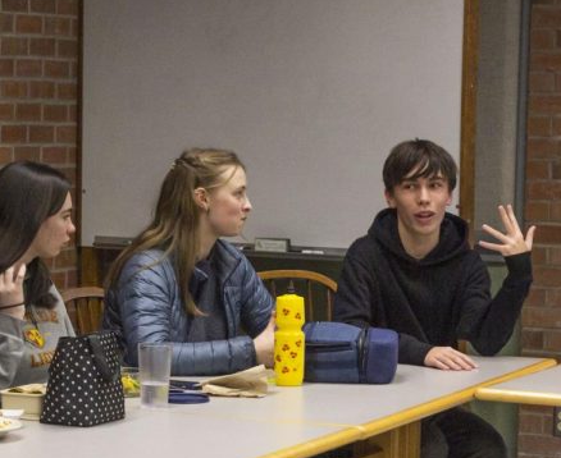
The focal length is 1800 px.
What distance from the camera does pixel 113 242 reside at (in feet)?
21.0

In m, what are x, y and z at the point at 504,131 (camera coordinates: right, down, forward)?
(0.78, -0.34, 6.36)

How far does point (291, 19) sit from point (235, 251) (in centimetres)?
192

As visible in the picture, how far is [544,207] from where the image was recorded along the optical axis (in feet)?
20.6

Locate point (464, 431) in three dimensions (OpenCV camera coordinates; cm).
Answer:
(47, 52, 460)

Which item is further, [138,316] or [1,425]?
[138,316]

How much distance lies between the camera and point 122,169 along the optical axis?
6.41m

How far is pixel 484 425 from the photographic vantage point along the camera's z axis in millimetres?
4595

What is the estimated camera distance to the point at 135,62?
6.39m

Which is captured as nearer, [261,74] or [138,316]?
[138,316]

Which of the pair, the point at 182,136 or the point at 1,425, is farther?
the point at 182,136

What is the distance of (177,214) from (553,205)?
2.29 meters

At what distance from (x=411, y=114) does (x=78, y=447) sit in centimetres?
305

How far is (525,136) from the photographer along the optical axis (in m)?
6.32

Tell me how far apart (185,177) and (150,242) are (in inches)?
7.0

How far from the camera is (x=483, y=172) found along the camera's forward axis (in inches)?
252

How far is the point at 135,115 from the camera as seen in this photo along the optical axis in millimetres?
6393

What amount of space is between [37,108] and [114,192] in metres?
0.43

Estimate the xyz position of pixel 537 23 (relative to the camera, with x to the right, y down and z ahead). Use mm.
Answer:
(879, -704, 6278)

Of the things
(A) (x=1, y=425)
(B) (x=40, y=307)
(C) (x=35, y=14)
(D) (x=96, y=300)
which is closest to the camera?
(A) (x=1, y=425)

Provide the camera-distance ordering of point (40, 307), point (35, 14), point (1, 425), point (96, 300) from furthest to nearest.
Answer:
point (35, 14), point (96, 300), point (40, 307), point (1, 425)

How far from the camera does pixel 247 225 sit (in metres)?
6.31

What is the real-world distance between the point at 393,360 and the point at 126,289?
648 mm
